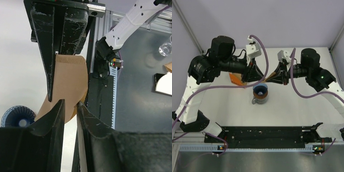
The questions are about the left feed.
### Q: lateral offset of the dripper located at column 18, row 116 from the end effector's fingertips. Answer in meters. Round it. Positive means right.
-0.17

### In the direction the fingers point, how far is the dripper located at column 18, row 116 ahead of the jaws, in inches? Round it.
5

